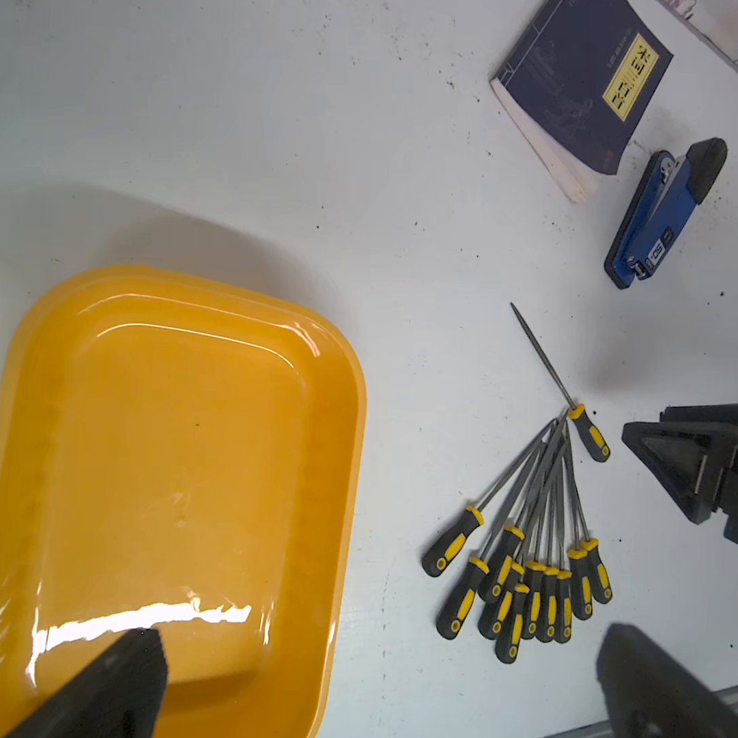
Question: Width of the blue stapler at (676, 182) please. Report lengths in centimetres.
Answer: roughly 5.9 centimetres

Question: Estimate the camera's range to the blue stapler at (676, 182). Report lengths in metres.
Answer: 0.449 metres, roughly.

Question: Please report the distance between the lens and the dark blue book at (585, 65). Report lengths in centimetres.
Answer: Its depth is about 41.9 centimetres.

